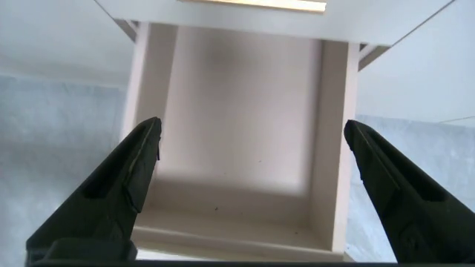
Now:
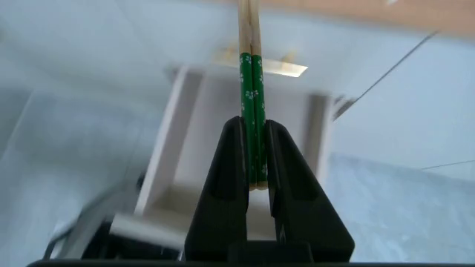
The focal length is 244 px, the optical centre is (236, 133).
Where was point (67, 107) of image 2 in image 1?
[24, 92]
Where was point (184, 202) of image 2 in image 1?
[173, 195]
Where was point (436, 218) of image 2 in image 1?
[451, 171]
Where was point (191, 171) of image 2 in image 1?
[176, 158]
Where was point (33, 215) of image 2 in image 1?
[12, 217]
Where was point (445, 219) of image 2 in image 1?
[462, 171]
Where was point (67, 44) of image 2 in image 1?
out of view
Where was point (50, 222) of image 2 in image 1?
[33, 222]
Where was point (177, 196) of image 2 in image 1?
[163, 189]
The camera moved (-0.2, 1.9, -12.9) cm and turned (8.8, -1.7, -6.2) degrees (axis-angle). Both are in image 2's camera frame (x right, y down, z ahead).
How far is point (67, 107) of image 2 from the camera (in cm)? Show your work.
Match in image 1: (24, 92)
Lens distortion: small
Without the rotation = (24, 92) rotated by (-8.8, 1.7, 6.2) degrees = (44, 109)
Shift in x = 44 - 67 = -23 px
Pixels from centre = 44 - 236 = -192 px
Depth = (focal length · move right - pixels from centre · move ahead) / shift = (244 · (-0.2) - (-192) · (-12.9)) / (-23) = (-48.8 - 2476.8) / (-23) = -2525.6 / (-23) = 109.8 cm
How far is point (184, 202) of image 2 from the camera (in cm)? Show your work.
Match in image 1: (173, 195)
Lens distortion: small
Without the rotation = (173, 195) rotated by (-8.8, 1.7, 6.2) degrees = (169, 229)
Shift in y = 229 - 202 = 27 px
Pixels from centre = 229 - 133 = 96 px
Depth = (focal length · move down - pixels from centre · move ahead) / shift = (244 · 1.9 - 96 · (-12.9)) / 27 = (463.6 - (-1238.4)) / 27 = 1702 / 27 = 63.0 cm
